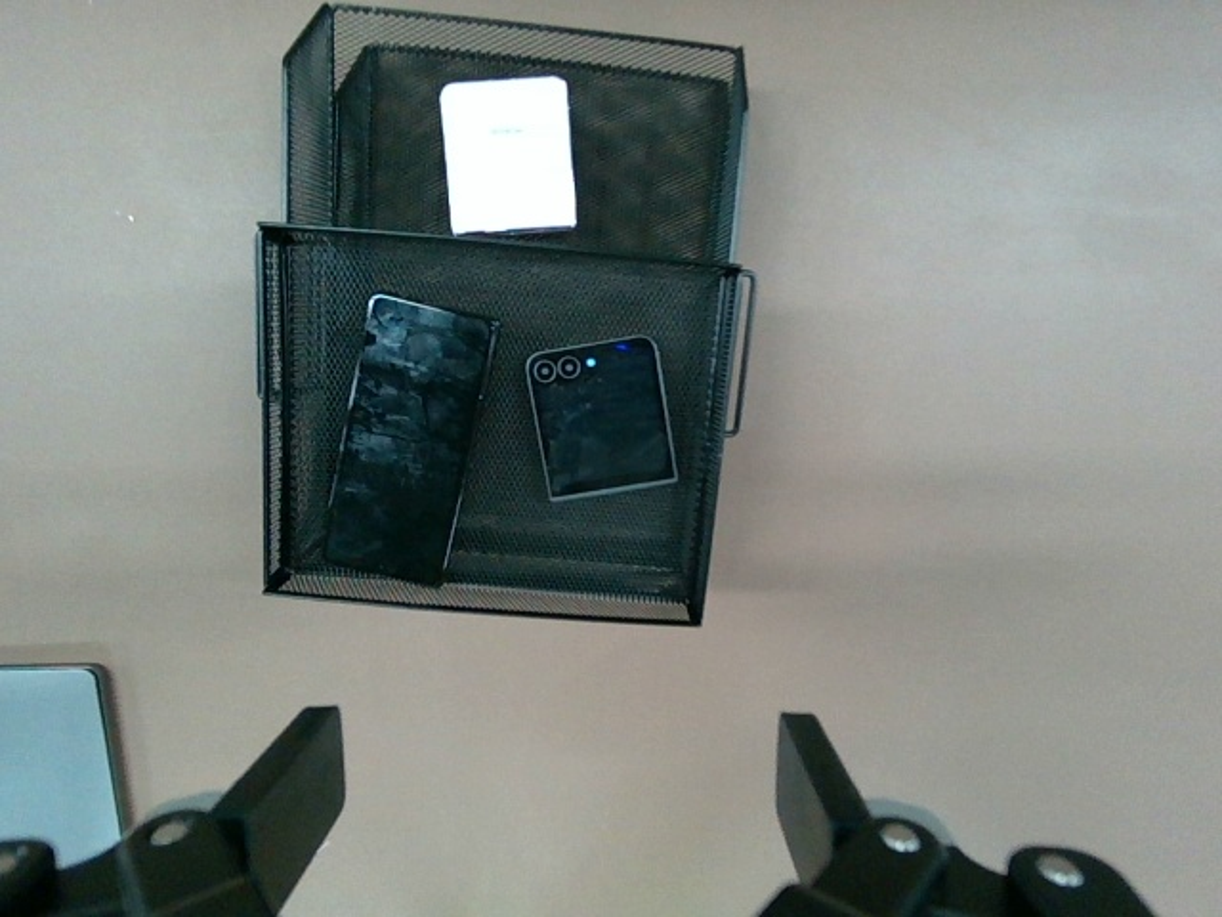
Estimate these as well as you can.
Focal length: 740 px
The real width of the folded phone @ (602, 419) is roughly 71mm.
The estimated length of the slab is 151mm.
Looking through the camera, the lilac phone @ (510, 155) is about 503mm away.
In reality, the slab is 67mm wide.
The depth of the slab is 407mm.
From the look of it, the tray is 414mm from the camera.
